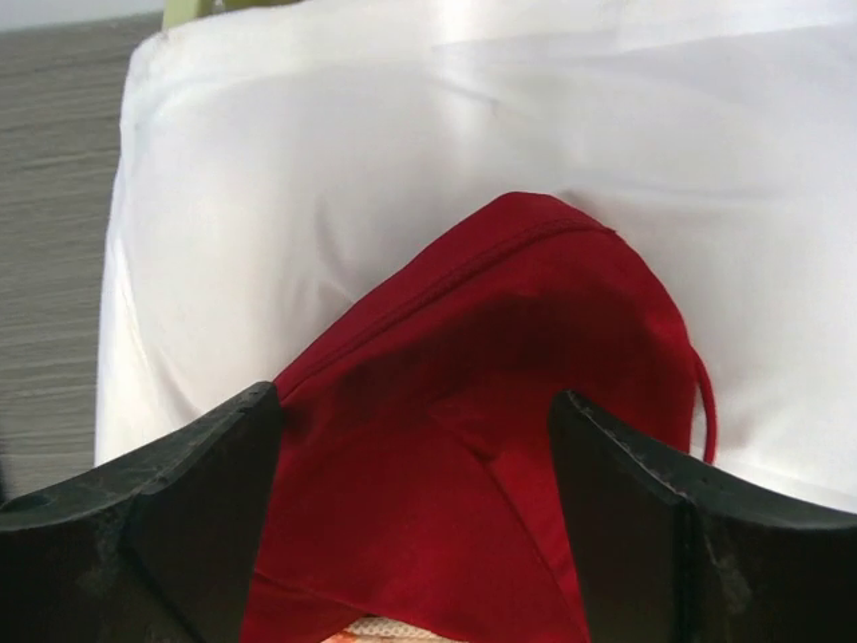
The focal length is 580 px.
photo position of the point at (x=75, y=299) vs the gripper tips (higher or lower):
higher
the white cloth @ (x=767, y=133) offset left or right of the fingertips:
right 8.6 cm
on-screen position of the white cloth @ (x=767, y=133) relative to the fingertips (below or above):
above
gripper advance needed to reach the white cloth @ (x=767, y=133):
4.3 cm
